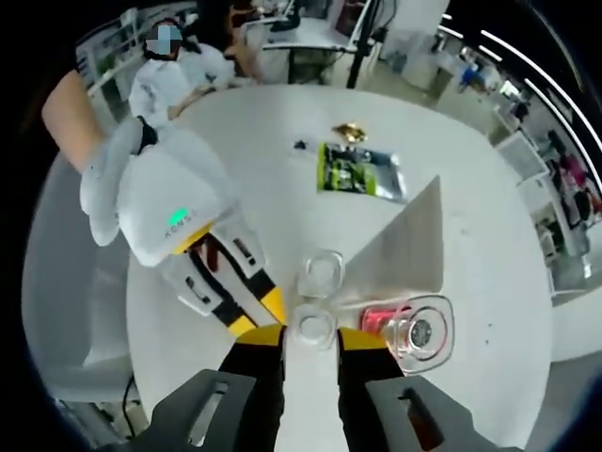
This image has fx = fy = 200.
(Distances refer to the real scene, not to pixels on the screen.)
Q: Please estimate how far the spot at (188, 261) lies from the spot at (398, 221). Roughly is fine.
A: approximately 15 cm
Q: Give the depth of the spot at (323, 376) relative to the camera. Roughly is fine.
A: approximately 20 cm
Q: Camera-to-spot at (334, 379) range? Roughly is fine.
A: approximately 19 cm
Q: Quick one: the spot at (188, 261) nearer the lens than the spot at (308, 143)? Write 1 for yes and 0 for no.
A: 1
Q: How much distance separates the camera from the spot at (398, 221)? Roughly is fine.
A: approximately 10 cm
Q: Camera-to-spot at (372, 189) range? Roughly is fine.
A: approximately 31 cm
